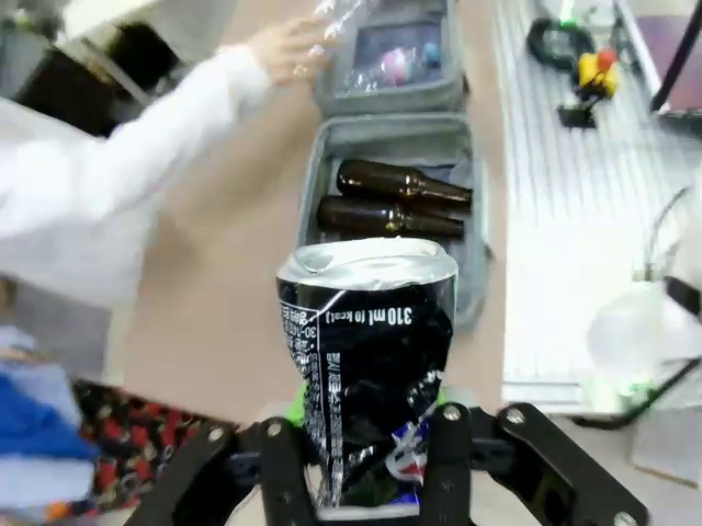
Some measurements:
closer to viewer the Bottle bin located at (474, 275) vs the dark crushed can located at (368, 351):
the dark crushed can
more remote of the surface at (250, 21) and the surface at (274, 498):
the surface at (250, 21)
depth separation the surface at (385, 276) to the surface at (643, 379):
35cm
measured depth of the surface at (463, 500):
7cm
less depth (the surface at (139, 166) vs the surface at (199, 398)):
the surface at (139, 166)
